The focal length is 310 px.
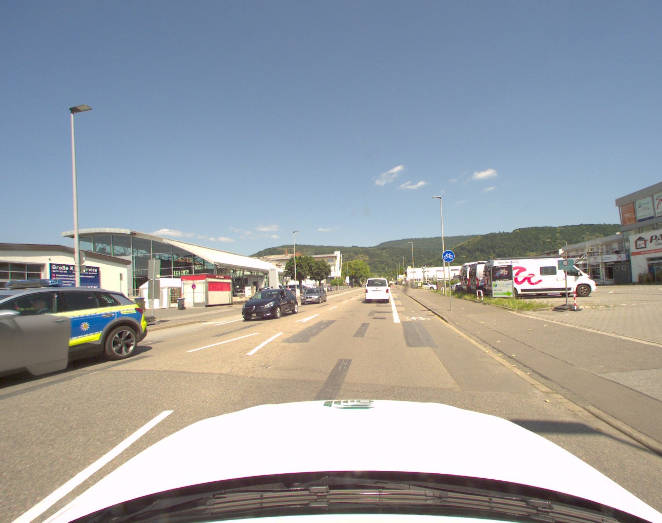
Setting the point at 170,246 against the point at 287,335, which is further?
the point at 170,246

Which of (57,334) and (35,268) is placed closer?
(57,334)

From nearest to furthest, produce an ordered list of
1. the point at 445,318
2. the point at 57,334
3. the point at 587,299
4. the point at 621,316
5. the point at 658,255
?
the point at 57,334, the point at 621,316, the point at 445,318, the point at 587,299, the point at 658,255

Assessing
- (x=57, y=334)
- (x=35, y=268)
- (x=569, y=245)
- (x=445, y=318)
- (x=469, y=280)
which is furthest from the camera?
(x=569, y=245)

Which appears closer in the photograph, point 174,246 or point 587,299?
point 587,299

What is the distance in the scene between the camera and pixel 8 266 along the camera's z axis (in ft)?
87.4

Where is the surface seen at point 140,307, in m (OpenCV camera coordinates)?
(-4.61, 1.12, 7.65)

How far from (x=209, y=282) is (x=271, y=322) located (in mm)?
16305

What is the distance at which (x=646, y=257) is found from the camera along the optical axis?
109 ft

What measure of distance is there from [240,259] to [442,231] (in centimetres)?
3590

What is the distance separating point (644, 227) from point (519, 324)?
145ft

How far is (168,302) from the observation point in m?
28.2

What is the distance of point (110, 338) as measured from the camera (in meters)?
6.59

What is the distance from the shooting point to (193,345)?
850 centimetres

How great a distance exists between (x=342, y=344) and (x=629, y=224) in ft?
155

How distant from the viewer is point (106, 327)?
6599 mm

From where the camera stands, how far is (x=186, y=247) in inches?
1599

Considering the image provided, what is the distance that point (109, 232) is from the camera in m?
42.2

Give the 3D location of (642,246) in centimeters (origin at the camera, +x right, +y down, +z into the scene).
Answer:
(3559, -175, 3388)

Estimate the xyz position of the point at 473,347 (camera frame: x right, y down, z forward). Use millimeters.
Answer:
(3491, 2087, 7270)

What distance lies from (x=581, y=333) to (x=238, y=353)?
843 cm

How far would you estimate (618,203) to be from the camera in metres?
38.3

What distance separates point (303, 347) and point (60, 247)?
28.0m
